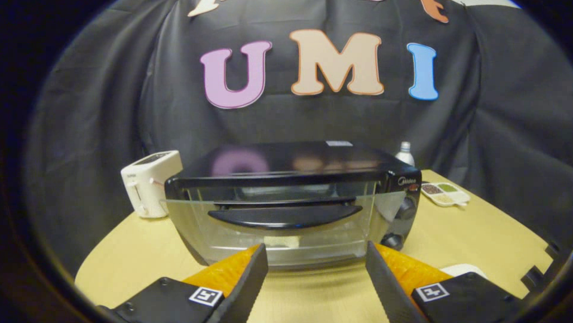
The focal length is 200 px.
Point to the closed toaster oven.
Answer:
(293,201)

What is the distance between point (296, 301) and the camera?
0.223 metres

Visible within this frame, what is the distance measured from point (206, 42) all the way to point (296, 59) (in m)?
0.411

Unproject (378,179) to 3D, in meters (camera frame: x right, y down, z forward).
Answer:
(0.112, 0.025, 0.221)

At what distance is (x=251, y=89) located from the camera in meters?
0.676

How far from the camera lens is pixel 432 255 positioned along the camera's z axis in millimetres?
261

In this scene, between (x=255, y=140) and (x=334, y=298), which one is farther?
(x=255, y=140)

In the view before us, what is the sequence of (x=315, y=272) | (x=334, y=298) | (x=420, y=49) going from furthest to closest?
(x=420, y=49) → (x=315, y=272) → (x=334, y=298)

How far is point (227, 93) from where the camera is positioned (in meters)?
0.687

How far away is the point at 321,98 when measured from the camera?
0.671 metres

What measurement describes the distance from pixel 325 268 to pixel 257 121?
1.958 ft

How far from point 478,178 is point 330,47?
1036 mm

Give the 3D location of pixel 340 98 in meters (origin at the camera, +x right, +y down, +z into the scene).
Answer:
(0.189, -0.266, 0.666)

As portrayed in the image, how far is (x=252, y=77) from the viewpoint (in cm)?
66.1

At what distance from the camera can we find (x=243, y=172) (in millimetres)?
224

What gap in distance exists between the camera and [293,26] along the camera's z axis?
1.921 ft

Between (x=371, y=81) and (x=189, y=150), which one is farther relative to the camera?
(x=189, y=150)

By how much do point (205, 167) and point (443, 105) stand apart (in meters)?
0.934
